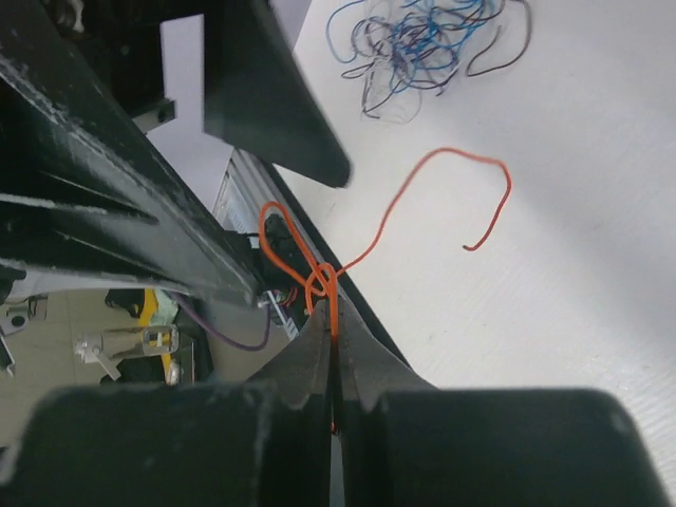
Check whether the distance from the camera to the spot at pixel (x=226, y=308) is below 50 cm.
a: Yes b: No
b
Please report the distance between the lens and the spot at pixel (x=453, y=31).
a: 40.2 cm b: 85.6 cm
a
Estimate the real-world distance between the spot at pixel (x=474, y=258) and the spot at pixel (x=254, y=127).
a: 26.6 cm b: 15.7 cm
a
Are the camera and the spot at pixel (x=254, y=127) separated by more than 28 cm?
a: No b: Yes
a
